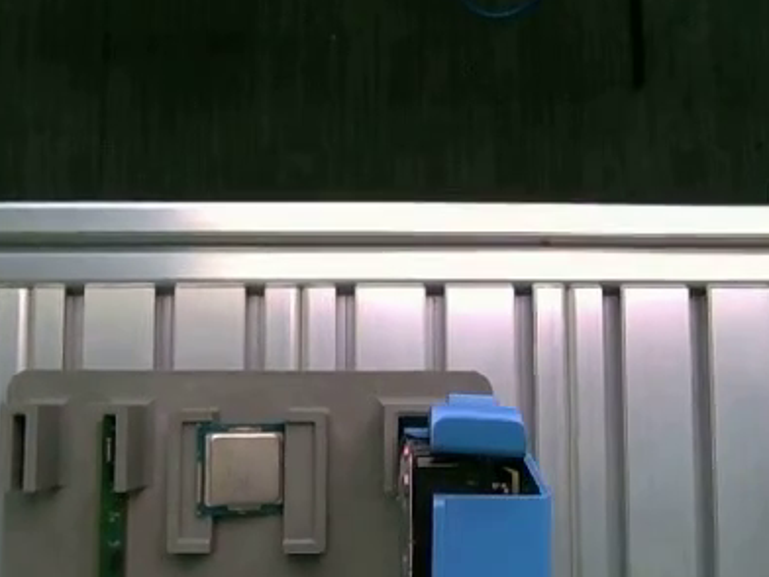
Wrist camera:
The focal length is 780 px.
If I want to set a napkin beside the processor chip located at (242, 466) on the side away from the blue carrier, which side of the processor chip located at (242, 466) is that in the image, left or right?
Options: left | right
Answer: left
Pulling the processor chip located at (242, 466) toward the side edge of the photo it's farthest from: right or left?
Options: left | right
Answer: right
